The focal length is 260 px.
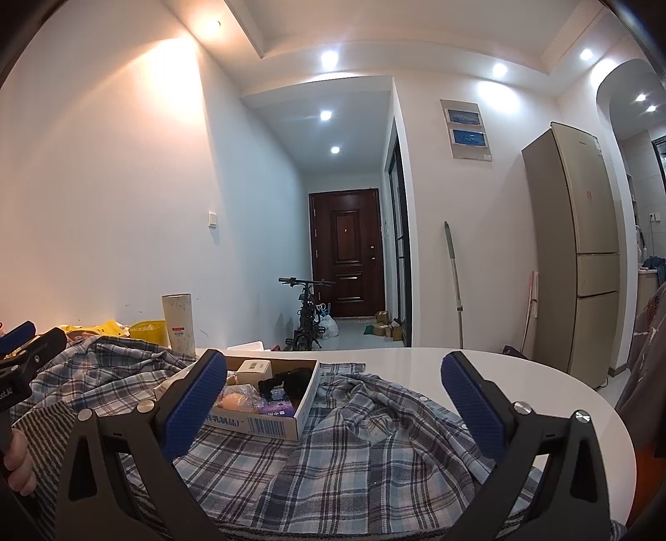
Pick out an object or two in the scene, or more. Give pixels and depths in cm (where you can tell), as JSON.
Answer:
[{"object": "crumpled blue plaid shirt", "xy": [333, 457], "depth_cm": 23.0}, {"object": "fridge", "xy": [574, 270]}, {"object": "shallow cardboard box", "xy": [267, 424], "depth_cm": 27.3}, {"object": "bicycle", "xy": [307, 316], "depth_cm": 260.4}, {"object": "white table", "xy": [520, 383], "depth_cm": 33.2}]

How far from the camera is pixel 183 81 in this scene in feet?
3.087

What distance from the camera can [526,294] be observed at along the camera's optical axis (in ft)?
4.645

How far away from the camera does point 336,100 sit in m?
1.911

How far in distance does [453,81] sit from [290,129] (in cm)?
176.0

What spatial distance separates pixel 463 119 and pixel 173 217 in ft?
6.437

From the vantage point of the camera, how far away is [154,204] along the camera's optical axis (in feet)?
3.060

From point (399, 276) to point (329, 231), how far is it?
166.2 cm

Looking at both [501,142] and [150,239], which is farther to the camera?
[501,142]

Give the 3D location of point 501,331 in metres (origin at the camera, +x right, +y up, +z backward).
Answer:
(1.163, -0.362, -1.445)

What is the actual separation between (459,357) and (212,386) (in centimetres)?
10.2

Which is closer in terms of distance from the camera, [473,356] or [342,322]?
[473,356]

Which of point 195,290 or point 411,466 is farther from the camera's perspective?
point 195,290

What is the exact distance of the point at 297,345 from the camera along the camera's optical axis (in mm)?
2022

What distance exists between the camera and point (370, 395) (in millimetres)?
357

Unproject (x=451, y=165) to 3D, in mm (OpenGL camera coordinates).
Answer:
(800, 749, -1455)

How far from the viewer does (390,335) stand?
308.5 centimetres

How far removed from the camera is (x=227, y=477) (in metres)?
0.193
